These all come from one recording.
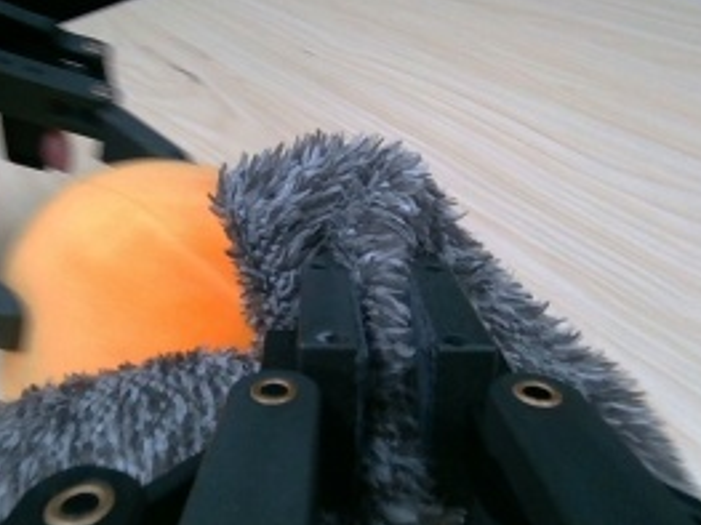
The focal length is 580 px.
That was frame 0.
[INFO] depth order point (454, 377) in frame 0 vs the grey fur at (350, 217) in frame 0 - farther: the grey fur at (350, 217) in frame 0
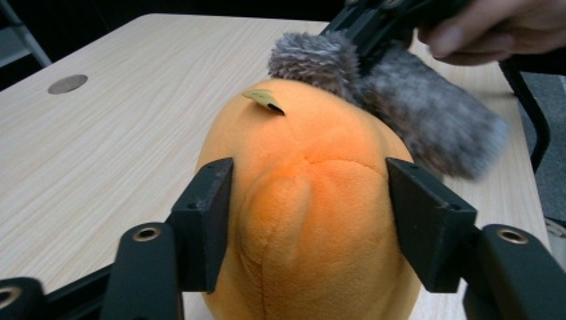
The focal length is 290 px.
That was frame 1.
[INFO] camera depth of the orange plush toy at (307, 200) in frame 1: 3.2 in
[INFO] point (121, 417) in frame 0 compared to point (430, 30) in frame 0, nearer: point (121, 417) in frame 0
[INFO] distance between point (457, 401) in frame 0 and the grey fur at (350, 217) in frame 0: 2.0 in
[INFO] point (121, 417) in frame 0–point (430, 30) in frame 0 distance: 16.7 in
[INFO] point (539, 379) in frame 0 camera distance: 2.9 in
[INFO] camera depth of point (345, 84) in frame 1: 5.3 in
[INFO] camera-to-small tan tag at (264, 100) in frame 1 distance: 3.8 in
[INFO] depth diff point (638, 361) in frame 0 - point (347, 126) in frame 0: -5.1 in
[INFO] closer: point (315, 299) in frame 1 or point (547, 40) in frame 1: point (315, 299) in frame 1
